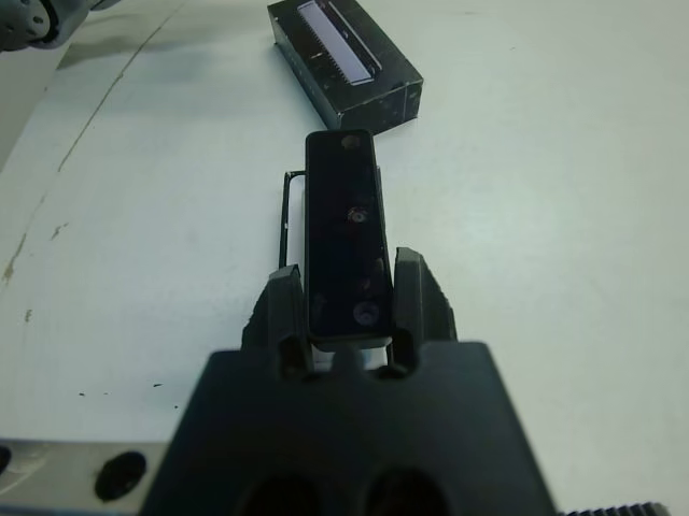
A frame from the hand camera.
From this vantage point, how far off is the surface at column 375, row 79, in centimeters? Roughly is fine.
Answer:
It's roughly 18 cm from the lens.
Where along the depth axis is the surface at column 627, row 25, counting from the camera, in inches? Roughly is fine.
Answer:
About 9 in from the camera.
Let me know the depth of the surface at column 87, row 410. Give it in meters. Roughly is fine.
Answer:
Somewhere near 0.14 m.
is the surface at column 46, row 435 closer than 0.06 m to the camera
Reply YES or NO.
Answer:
NO
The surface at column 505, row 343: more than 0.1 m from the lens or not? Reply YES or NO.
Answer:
YES
